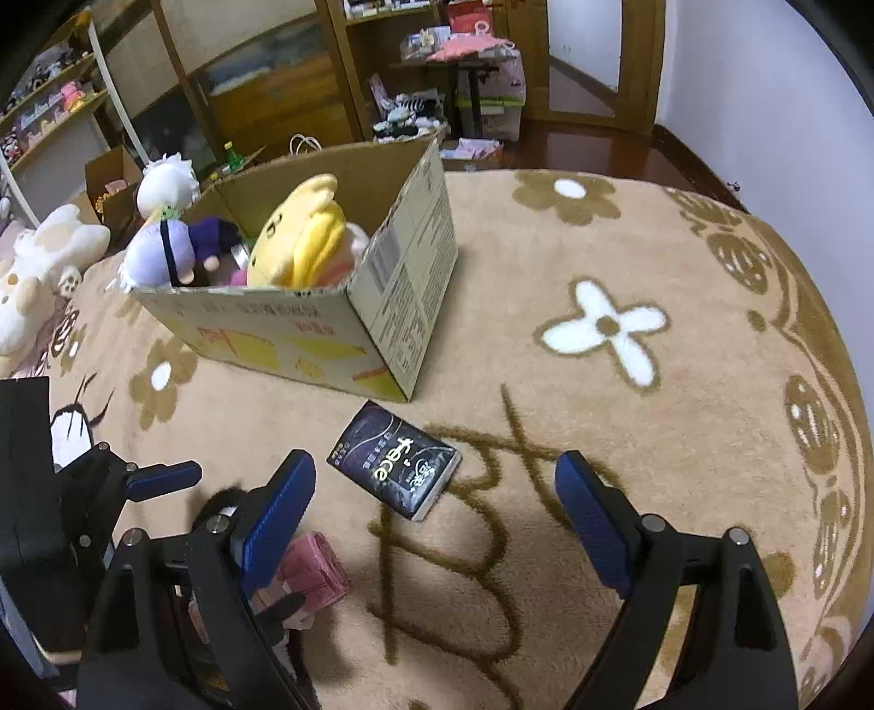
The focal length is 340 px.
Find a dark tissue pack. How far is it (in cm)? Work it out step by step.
Location: (389, 457)
Endpoints: (371, 494), (414, 427)
Span in pixels = √((414 - 371)² + (494 - 427)²) = 80 px
Physical span ≈ 4.5 cm
Depth = focal length × physical span / span in pixels = 340 × 4.5 / 80 = 19.1 cm
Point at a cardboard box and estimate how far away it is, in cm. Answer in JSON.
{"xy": [359, 336], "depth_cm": 15.4}
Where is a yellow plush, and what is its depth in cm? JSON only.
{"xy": [301, 235], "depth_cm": 18.1}
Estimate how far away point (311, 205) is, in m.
0.184
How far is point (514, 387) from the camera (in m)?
0.209
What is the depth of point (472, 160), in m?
1.009
